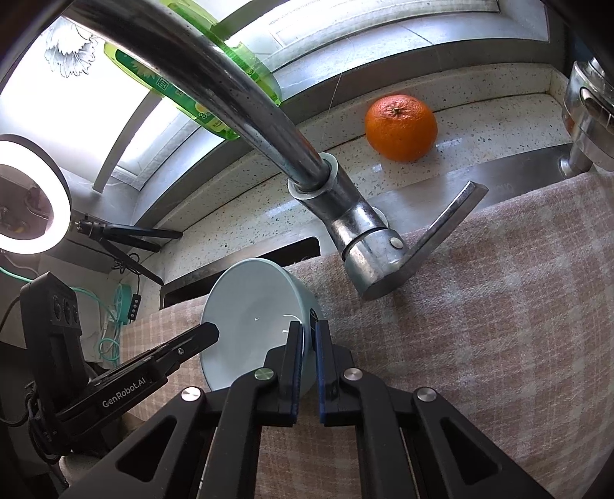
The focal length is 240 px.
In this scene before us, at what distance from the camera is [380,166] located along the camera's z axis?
0.759 feet

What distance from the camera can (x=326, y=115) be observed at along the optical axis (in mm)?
227

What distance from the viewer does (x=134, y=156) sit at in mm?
356

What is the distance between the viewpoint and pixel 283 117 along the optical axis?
3.62 inches

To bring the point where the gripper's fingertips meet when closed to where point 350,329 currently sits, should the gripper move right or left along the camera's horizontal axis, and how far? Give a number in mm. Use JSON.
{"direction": "right", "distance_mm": 30}

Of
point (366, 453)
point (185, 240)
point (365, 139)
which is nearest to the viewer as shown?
point (366, 453)

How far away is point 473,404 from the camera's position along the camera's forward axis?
111 mm

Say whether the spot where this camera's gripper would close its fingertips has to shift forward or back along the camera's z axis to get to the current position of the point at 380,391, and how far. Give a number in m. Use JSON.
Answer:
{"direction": "back", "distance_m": 0.061}

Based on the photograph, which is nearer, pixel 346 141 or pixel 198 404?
pixel 198 404

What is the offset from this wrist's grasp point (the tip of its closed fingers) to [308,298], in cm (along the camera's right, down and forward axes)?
(-0.1, -1.8, 0.7)

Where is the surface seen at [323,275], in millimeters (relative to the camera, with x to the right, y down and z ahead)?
(12, 7, 193)

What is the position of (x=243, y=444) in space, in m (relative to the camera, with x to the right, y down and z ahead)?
(-0.017, 0.046, 0.047)

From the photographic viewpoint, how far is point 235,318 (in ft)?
0.603

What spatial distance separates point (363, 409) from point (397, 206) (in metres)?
0.190

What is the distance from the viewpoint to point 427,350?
140 mm

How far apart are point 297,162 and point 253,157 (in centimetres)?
19.3

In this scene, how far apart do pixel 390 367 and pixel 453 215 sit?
0.361ft

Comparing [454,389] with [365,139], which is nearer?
[454,389]

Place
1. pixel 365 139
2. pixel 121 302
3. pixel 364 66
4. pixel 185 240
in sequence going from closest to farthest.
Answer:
pixel 364 66 → pixel 365 139 → pixel 185 240 → pixel 121 302

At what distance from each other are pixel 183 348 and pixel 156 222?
13.34 inches

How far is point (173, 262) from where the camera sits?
40.7 cm

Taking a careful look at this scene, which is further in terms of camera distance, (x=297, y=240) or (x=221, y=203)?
(x=221, y=203)

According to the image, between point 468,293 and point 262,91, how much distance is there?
6.59 inches

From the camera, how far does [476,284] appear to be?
13.3 centimetres

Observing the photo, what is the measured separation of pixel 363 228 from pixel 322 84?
0.177m

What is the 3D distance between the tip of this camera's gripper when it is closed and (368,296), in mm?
44

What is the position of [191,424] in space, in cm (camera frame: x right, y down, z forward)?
(-3.5, 4.7, 5.2)
